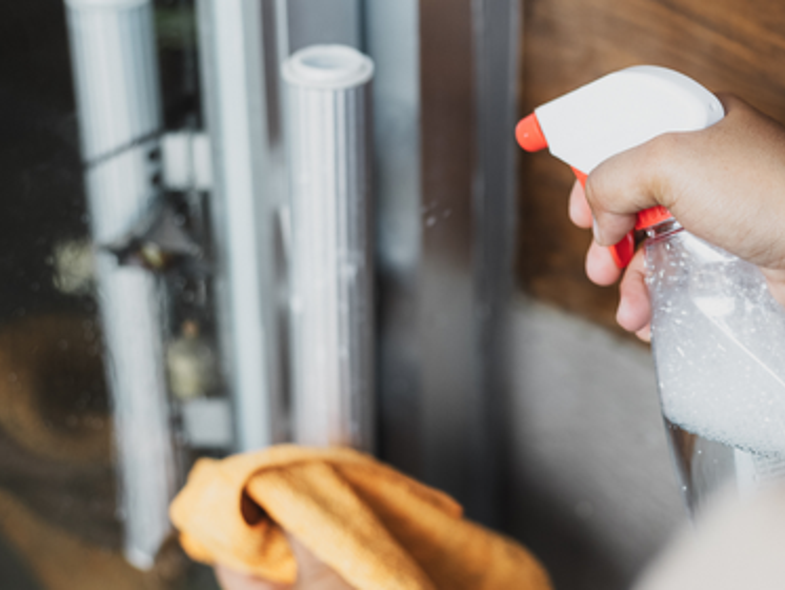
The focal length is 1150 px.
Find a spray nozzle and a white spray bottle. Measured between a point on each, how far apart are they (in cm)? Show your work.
Spray nozzle: at (619, 125), depth ~ 52.6 cm
White spray bottle: at (714, 310), depth ~ 55.3 cm
Gap across the image ~ 9.8 cm
Depth gap = 55.3 - 52.6 = 2.7 cm
Straight-line distance = sqrt(gap across the image**2 + depth gap**2) = sqrt(9.8**2 + 2.7**2) = 10.2 cm
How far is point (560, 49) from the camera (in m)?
0.747
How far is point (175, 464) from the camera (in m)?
0.738
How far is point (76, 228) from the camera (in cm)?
63.9
